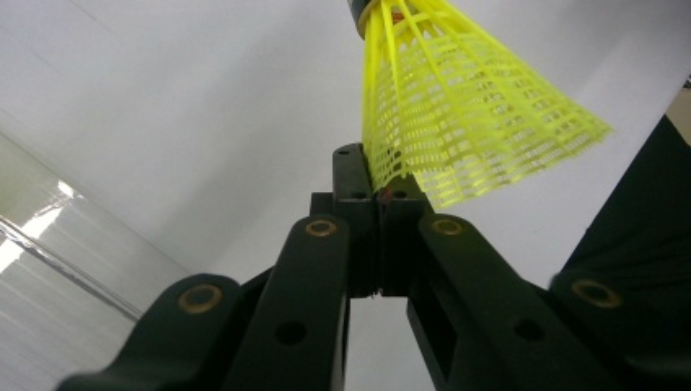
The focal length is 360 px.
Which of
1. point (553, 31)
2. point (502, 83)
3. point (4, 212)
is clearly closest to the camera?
point (502, 83)

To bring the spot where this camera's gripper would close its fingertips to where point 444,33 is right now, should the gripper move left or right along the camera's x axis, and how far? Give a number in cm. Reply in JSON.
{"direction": "right", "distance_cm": 2.1}

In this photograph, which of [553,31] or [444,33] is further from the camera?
[553,31]

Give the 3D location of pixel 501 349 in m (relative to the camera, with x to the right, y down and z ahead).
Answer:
(0.022, 0.021, 0.049)

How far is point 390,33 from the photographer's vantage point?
9.3 cm

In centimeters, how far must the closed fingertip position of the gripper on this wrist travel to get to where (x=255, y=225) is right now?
9.3

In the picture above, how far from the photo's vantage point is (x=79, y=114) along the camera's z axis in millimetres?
168

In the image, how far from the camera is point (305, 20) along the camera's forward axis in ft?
0.63

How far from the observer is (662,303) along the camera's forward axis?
28.0 cm

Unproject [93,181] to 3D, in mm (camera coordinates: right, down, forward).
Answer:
(-121, -7, 168)

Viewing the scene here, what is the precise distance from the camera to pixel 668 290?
282 mm

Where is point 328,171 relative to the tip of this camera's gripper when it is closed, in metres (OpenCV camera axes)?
(-0.014, -0.008, 0.083)

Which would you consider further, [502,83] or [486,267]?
[502,83]

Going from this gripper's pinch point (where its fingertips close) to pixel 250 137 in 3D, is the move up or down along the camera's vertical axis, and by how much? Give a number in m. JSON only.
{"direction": "up", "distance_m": 0.026}

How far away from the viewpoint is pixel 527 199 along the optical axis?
0.21 metres

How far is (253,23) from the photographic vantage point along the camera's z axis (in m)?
0.19

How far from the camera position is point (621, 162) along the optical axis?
0.23m

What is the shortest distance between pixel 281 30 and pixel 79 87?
0.10m

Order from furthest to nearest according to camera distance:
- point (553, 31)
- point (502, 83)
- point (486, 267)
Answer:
1. point (553, 31)
2. point (502, 83)
3. point (486, 267)

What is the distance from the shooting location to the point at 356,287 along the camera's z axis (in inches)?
3.57

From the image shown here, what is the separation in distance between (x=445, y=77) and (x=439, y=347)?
2.50 inches

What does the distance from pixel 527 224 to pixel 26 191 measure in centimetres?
26.3

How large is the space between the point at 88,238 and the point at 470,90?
0.18 m

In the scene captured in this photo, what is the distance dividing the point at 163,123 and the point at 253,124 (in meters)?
0.04

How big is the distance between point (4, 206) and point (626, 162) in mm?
348

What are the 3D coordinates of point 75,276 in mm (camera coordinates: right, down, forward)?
(-127, 38, 165)

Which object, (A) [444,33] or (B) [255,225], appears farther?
(B) [255,225]
